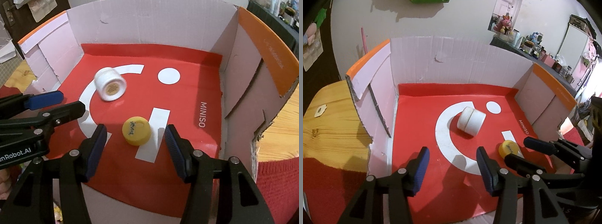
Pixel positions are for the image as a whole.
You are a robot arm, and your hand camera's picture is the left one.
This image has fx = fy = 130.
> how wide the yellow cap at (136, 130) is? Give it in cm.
2.9 cm
